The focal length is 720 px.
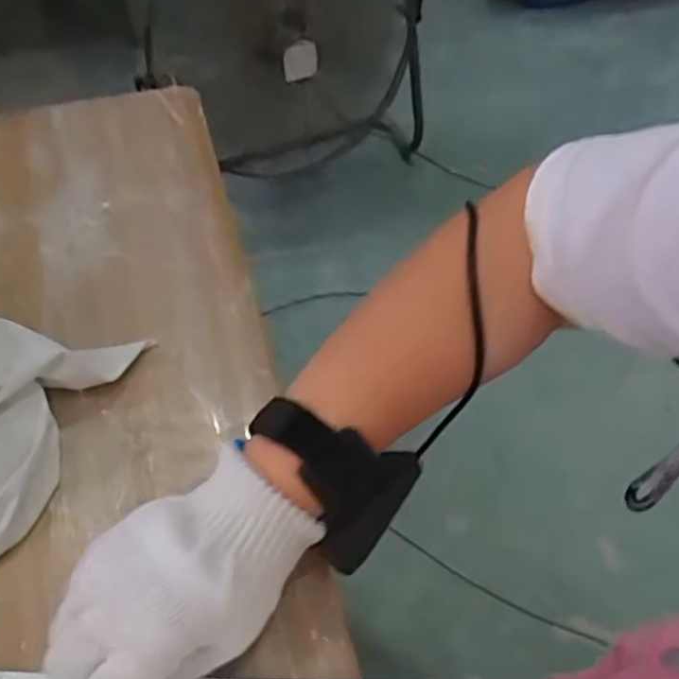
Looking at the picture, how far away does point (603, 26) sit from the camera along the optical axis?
6.495 ft

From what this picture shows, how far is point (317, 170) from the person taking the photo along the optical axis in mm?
1721

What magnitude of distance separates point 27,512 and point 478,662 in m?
0.91

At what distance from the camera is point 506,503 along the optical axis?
1179 millimetres

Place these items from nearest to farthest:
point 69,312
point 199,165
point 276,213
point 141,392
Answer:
point 141,392 < point 69,312 < point 199,165 < point 276,213

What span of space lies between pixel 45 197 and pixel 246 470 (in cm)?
32.3

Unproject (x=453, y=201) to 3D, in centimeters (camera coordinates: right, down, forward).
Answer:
(25.5, -28.4, 173.0)

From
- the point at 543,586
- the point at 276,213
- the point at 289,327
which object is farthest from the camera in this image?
the point at 276,213

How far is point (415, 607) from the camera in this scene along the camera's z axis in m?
1.13

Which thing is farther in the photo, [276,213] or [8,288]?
[276,213]

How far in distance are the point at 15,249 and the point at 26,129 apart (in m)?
0.12

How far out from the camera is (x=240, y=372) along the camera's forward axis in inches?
18.09

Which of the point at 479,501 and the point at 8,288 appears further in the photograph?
the point at 479,501

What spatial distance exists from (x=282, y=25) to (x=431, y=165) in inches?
18.16

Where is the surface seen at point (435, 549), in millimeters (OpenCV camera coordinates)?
(163, 360, 1171)

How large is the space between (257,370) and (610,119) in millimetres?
1609

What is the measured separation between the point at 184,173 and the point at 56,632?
1.196 ft

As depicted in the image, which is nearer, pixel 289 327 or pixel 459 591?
pixel 459 591

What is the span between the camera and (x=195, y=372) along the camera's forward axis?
1.496 ft

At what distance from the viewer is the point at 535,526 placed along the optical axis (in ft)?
3.83

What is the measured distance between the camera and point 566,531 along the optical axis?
1159 mm

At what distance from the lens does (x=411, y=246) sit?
171.7cm

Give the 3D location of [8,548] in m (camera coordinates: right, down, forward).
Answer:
(-0.184, 0.117, 0.380)
